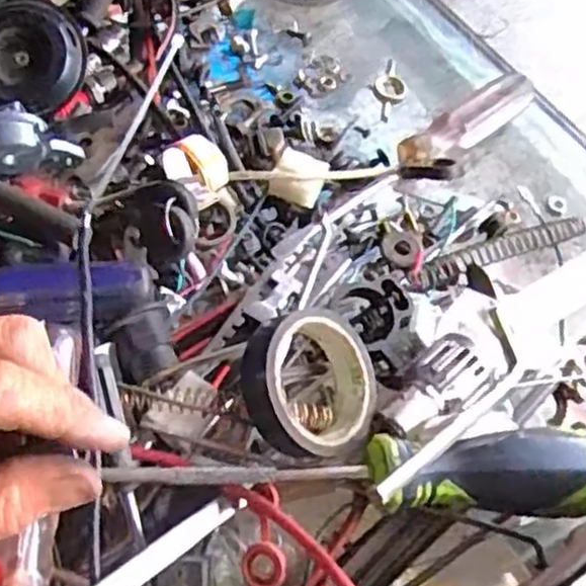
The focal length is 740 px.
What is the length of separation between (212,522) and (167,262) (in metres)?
0.120

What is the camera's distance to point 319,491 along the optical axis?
0.320 meters

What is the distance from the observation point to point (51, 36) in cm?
39.1

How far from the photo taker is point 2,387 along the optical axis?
19.5 centimetres

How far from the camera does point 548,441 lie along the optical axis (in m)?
0.311

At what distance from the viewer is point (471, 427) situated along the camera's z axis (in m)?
0.315

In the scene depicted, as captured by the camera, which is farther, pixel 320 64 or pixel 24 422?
pixel 320 64

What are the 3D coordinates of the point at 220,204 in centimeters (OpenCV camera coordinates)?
(-3.8, -4.5, 37.3)

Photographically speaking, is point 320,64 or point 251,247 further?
point 320,64

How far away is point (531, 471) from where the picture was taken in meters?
0.295

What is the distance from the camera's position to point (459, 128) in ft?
1.340

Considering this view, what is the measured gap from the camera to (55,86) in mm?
388

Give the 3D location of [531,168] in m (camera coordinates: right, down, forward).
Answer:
(0.134, -0.071, 0.429)

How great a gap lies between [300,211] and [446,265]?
78mm

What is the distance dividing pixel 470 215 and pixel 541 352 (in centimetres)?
8.2

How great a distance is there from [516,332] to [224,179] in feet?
0.517

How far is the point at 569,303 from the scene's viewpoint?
380 millimetres

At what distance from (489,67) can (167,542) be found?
1.110 ft

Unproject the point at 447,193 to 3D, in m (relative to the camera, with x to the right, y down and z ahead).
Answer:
(0.083, -0.055, 0.409)

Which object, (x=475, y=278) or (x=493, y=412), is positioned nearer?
(x=493, y=412)

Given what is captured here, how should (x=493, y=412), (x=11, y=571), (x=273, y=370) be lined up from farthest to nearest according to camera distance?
1. (x=493, y=412)
2. (x=273, y=370)
3. (x=11, y=571)

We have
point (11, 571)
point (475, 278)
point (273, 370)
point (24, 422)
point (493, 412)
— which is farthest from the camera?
point (475, 278)

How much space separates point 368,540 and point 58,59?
28.8 centimetres
